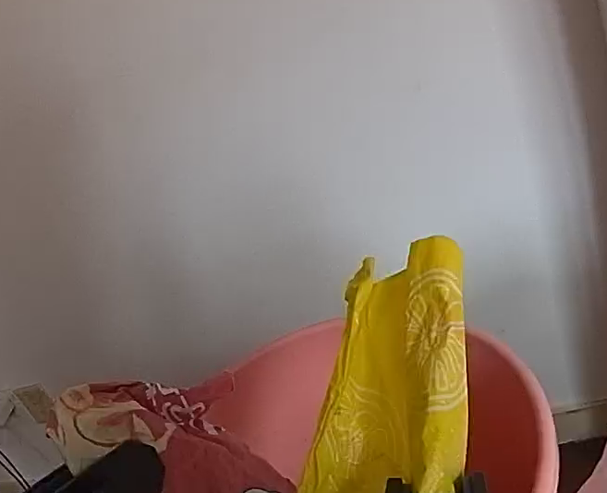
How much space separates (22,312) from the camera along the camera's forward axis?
881mm

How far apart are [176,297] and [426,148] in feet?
1.314

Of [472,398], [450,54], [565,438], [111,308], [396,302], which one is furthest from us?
[111,308]

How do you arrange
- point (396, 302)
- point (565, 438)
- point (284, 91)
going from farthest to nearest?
point (565, 438)
point (284, 91)
point (396, 302)

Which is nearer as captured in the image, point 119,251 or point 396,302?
point 396,302

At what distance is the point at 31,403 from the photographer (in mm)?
991

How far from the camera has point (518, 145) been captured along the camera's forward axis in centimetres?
58.0

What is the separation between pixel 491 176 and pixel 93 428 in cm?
53.9

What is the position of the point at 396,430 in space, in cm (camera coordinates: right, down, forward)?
(2.0, 4.1, 12.2)

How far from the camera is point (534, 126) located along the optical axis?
56.4 cm

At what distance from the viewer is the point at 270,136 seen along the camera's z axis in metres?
0.643

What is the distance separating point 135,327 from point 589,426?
0.700 metres

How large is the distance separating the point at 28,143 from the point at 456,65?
55.9 cm

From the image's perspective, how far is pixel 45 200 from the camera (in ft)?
2.488

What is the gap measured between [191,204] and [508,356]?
1.724 feet

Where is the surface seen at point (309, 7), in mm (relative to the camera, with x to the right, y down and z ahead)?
(-5, -250, 562)

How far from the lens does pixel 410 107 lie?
1.936ft

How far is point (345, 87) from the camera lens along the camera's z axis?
1.956 feet

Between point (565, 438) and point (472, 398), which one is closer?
point (472, 398)

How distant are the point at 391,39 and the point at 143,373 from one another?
62.4 centimetres

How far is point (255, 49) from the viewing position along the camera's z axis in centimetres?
59.7

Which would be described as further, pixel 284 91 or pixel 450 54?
pixel 284 91

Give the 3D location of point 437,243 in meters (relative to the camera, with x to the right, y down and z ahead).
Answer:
(0.033, -0.001, 0.137)
